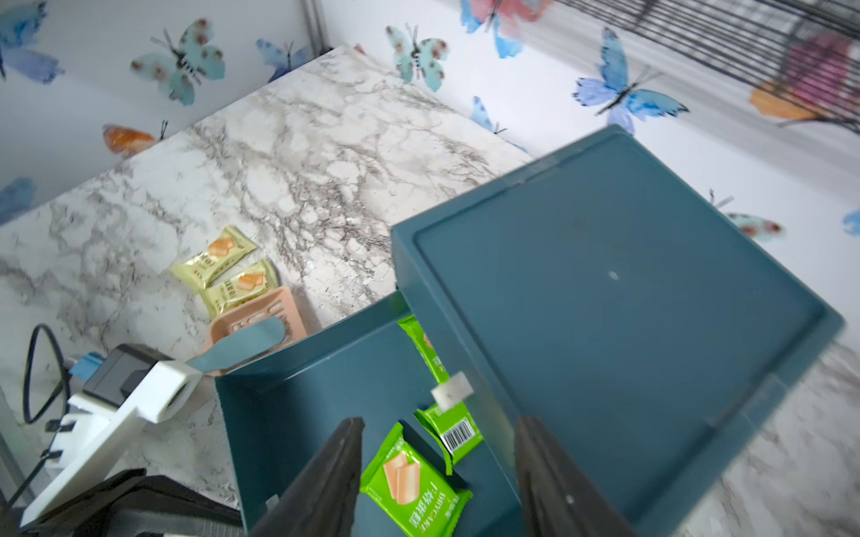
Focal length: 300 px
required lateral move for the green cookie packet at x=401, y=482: left
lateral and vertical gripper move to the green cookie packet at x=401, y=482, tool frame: left by 25 mm / down by 153 mm
